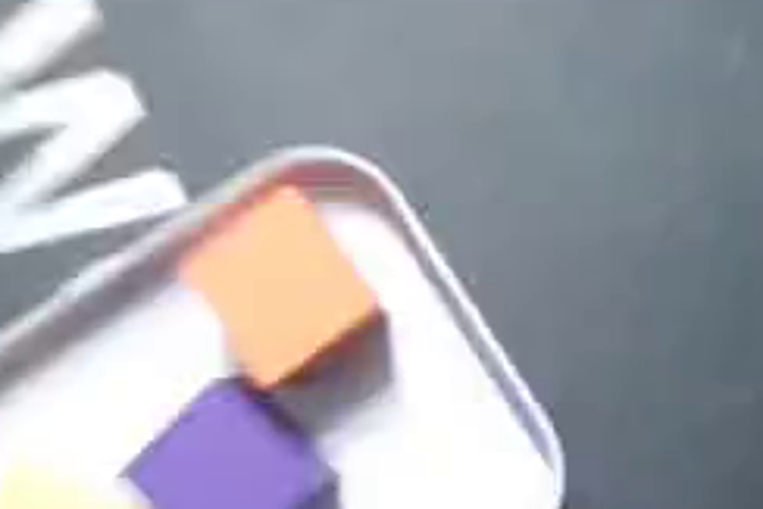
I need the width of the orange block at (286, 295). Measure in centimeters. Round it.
2 cm
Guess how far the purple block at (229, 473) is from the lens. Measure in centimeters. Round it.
18 cm
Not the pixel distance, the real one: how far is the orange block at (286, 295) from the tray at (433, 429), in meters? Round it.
0.04 m
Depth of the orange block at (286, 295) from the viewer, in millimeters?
181 mm
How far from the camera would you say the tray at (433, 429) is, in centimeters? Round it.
20 cm
